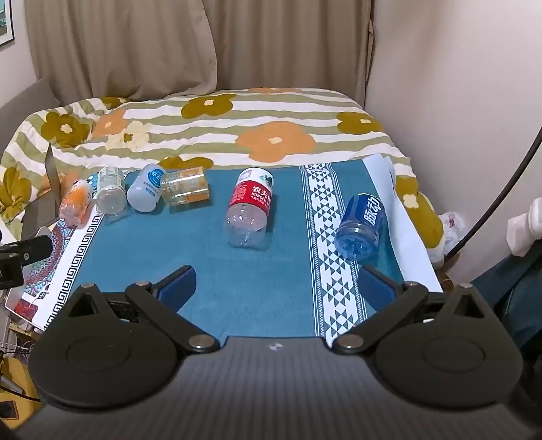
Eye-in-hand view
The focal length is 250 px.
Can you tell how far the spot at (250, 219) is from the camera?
35.7 centimeters
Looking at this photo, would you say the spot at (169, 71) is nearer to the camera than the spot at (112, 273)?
No
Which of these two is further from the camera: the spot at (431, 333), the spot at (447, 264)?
The spot at (447, 264)
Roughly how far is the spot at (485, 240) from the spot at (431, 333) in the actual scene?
81.3 centimeters
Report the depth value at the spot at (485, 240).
57.9 centimeters
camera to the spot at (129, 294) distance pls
7.5 centimeters
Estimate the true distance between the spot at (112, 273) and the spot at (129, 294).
33.9 centimeters
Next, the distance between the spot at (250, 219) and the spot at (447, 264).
81.3 centimeters
